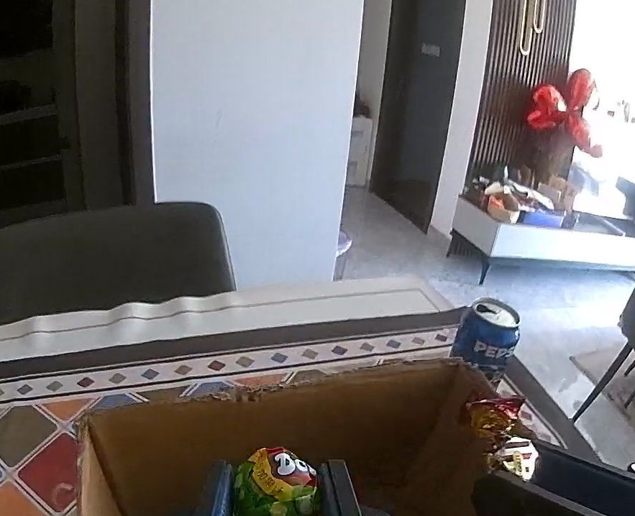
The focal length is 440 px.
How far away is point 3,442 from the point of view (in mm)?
317

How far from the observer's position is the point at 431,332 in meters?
0.565

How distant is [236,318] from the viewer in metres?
0.545

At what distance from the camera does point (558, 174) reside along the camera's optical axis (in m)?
2.462

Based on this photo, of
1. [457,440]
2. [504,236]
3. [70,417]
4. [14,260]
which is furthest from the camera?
[504,236]

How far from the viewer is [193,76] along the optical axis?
1.118m

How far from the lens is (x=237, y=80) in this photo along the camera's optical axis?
1.170 meters

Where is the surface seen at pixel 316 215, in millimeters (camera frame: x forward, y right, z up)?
(1457, -1, 142)

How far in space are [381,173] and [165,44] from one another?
8.891ft

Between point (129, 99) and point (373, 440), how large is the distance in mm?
1120

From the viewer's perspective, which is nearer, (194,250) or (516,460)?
(516,460)

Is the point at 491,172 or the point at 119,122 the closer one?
the point at 119,122

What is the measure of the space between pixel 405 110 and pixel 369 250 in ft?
4.441

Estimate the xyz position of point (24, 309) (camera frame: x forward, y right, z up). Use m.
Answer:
(0.507, -0.398, -0.051)

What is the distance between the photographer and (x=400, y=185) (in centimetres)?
339.6

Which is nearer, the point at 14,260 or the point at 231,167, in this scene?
the point at 14,260

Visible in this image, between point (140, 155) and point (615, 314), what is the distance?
270.2 cm

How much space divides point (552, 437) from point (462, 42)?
8.288ft

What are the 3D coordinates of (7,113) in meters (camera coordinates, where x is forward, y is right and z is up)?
(2.440, -2.079, 1.157)

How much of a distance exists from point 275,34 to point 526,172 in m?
1.870

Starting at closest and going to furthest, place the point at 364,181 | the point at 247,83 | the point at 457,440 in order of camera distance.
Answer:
the point at 457,440 → the point at 247,83 → the point at 364,181

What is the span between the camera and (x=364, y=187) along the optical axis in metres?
3.710

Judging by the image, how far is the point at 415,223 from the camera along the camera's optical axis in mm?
3115
